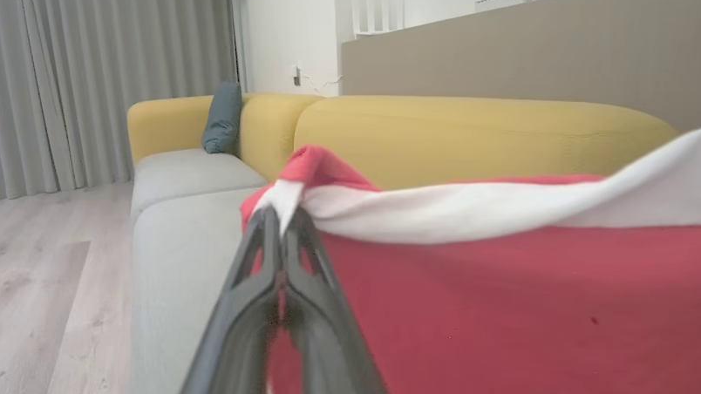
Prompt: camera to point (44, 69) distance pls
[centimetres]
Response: The depth is 289.9 centimetres.

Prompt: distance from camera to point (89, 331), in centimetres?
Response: Depth: 126.3 centimetres.

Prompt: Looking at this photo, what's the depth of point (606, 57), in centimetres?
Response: 88.7 centimetres, roughly.

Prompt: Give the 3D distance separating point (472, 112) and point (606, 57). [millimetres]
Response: 275 millimetres

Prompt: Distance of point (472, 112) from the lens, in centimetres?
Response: It's 87.2 centimetres away.

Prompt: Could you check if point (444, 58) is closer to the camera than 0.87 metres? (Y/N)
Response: N.

